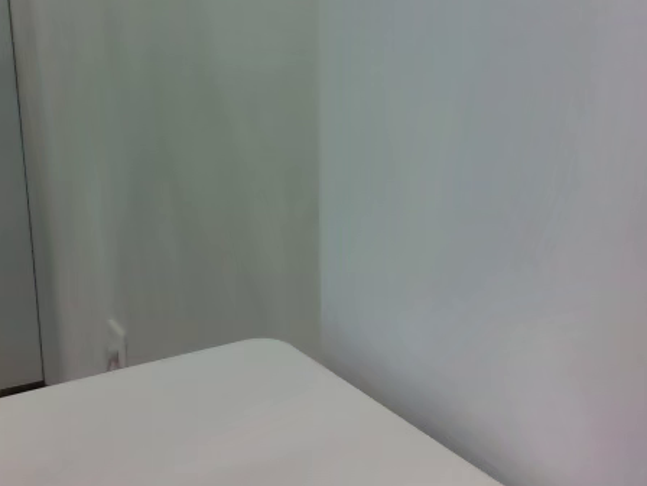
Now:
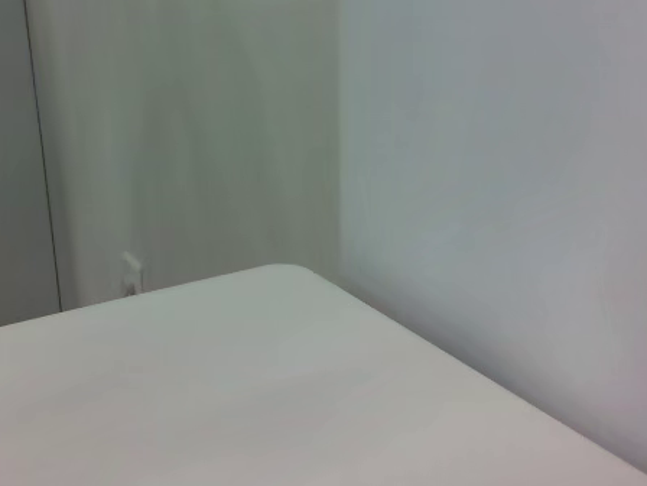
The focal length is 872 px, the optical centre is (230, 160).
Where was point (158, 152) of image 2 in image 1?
[143, 220]
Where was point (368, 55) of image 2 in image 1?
[346, 136]
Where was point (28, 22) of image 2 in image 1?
[18, 88]
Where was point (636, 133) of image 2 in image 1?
[595, 223]
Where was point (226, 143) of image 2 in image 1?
[209, 215]
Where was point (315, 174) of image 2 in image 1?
[295, 248]
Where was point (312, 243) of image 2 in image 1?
[292, 316]
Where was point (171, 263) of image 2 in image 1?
[154, 332]
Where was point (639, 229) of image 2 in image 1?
[600, 315]
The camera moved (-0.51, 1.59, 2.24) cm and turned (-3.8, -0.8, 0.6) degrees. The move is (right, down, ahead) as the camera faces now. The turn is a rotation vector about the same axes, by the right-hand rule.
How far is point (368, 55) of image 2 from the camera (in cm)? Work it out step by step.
In image 1: (346, 136)
Lens distortion: small
With the camera's turn undone = (346, 136) rotated by (3.8, 0.8, -0.6) degrees = (358, 77)
Parallax in y = 77 − 55 = 22 px
Pixels from centre = 77 − 160 = -83 px
Depth = (focal length × move down − pixels from centre × move ahead) / parallax = (872 × 1.59 − (-83) × 2.24) / 22 = (1386.48 − (-185.92)) / 22 = 1572.4 / 22 = 71.5 cm
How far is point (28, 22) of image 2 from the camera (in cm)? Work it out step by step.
In image 1: (18, 88)
Lens distortion: small
With the camera's turn undone = (18, 88) rotated by (3.8, 0.8, -0.6) degrees = (28, 32)
Parallax in y = 32 − 22 = 10 px
Pixels from centre = 32 − 160 = -128 px
Depth = (focal length × move down − pixels from centre × move ahead) / parallax = (872 × 1.59 − (-128) × 2.24) / 10 = (1386.48 − (-286.72)) / 10 = 1673.2 / 10 = 167.3 cm
